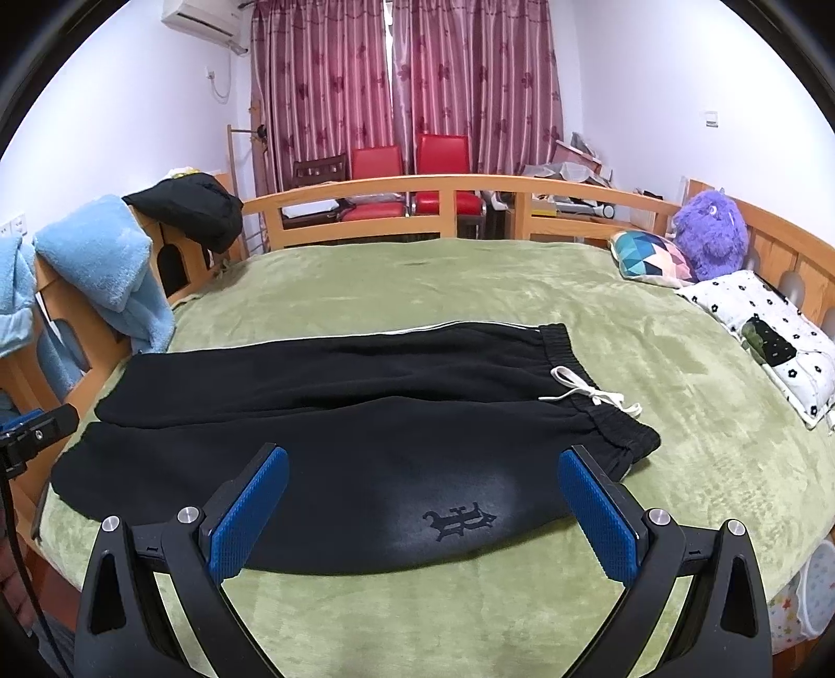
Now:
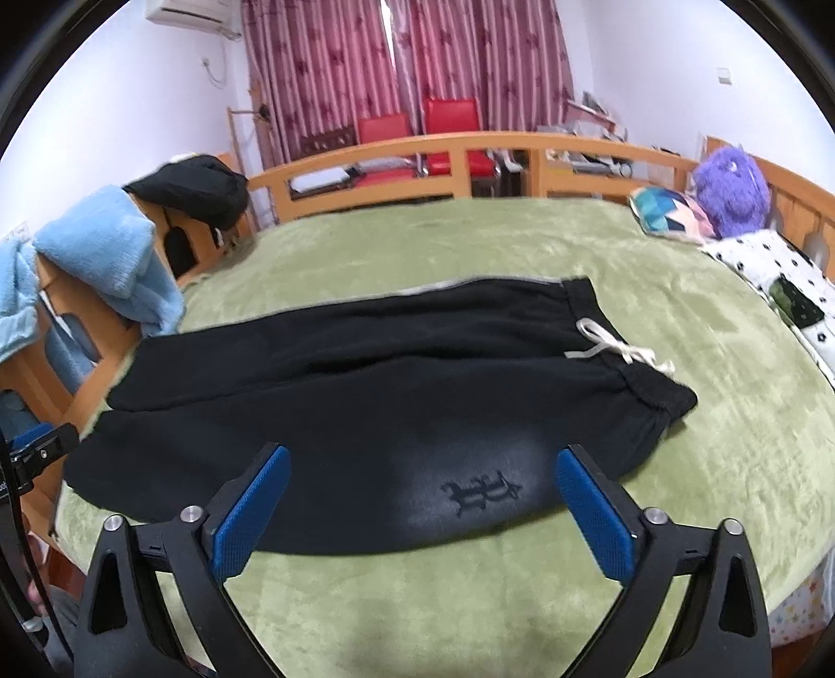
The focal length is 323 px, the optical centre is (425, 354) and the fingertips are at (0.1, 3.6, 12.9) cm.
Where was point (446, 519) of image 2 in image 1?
[427, 544]
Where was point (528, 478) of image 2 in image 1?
[502, 509]
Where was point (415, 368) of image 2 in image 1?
[399, 407]
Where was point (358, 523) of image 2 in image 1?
[345, 546]
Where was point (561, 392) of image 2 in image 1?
[531, 432]
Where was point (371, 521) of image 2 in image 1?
[357, 545]
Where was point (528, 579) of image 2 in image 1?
[501, 597]
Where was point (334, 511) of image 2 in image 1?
[323, 535]
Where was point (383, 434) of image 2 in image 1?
[369, 466]
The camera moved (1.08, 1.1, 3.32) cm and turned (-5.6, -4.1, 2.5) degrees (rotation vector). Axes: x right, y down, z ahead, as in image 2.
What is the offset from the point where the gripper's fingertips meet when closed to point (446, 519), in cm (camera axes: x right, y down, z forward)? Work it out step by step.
In image 1: (427, 544)
Lens distortion: too large to triangulate
Estimated depth ≈ 25.0 cm
Right of the camera ≈ 1.8 cm
Down from the camera ≈ 14.1 cm
From the fingertips = (right, down, depth) − fingertips = (1.8, 14.1, 25.0) − (0.1, 3.6, 12.9) = (1.7, 10.5, 12.1) cm
Would the fingertips close on that exact spot? no
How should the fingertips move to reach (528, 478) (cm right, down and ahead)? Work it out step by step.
In image 1: (502, 509)
Lens distortion: too large to triangulate
Estimated depth ≈ 27.6 cm
Right of the camera ≈ 9.7 cm
Down from the camera ≈ 11.6 cm
From the fingertips = (right, down, depth) − fingertips = (9.7, 11.6, 27.6) − (0.1, 3.6, 12.9) = (9.6, 8.0, 14.7) cm
Would the fingertips close on that exact spot? no
